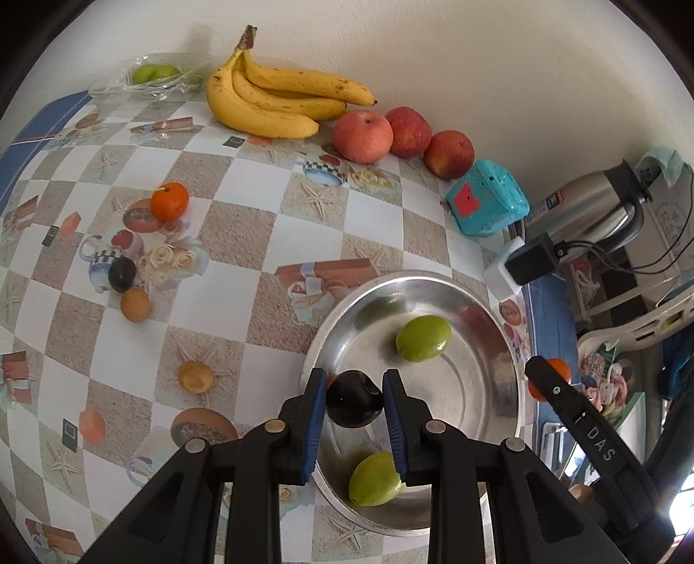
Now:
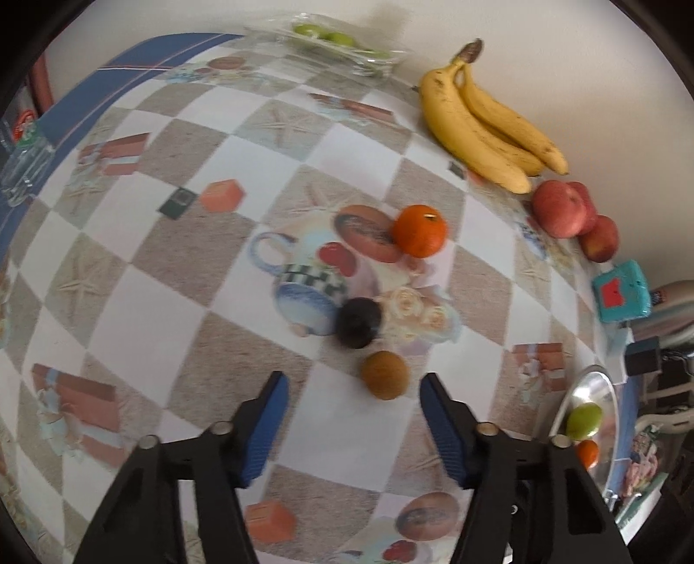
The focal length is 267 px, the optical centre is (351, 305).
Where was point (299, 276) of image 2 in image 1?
[101, 258]
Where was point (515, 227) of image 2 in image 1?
[294, 167]
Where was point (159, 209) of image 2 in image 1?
[42, 243]
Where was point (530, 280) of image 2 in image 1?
[309, 207]
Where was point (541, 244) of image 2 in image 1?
[337, 173]
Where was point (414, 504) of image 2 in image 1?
[183, 417]
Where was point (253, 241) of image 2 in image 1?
[81, 245]
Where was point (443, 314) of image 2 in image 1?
[191, 256]
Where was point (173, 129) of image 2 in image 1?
[50, 188]
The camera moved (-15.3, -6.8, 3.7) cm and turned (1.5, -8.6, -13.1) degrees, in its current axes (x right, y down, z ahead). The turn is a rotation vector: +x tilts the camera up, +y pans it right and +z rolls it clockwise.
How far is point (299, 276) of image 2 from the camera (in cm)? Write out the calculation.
In image 1: (101, 258)
Lens distortion: too large to triangulate
Depth ~ 15.0 cm
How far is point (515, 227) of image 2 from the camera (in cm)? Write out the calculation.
In image 1: (294, 167)
Lens distortion: too large to triangulate
Depth ~ 22.5 cm
